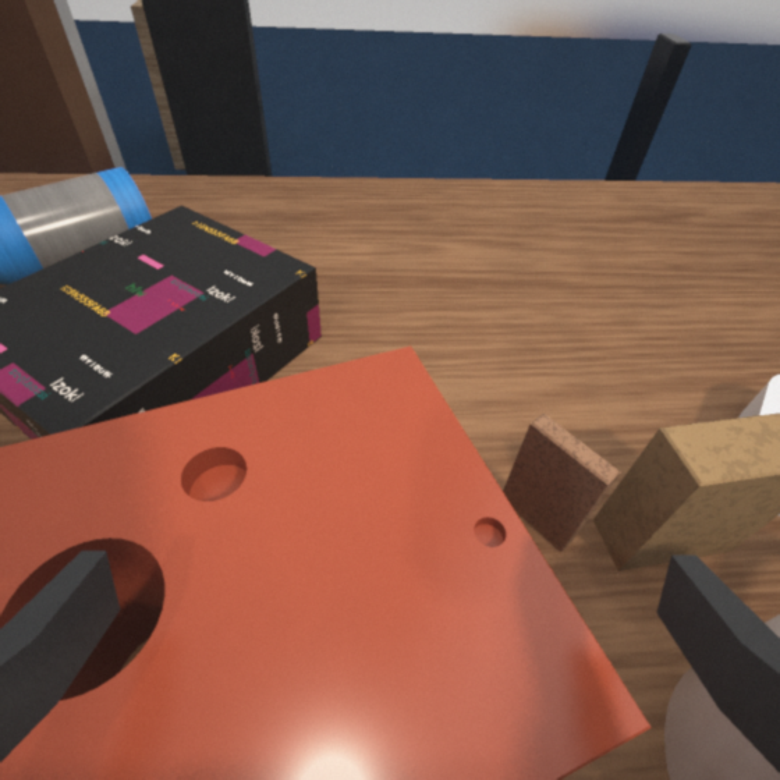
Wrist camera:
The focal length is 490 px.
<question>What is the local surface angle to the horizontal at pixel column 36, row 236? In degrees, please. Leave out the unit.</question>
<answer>62</answer>
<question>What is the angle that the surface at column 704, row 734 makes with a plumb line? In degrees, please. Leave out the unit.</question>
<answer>1</answer>
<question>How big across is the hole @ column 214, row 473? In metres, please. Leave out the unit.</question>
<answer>0.018</answer>
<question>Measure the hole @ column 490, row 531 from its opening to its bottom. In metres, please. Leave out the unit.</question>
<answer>0.004</answer>
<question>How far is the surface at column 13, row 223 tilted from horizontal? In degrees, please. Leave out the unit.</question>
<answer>41</answer>
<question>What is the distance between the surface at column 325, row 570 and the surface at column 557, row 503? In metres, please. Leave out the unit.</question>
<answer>0.104</answer>
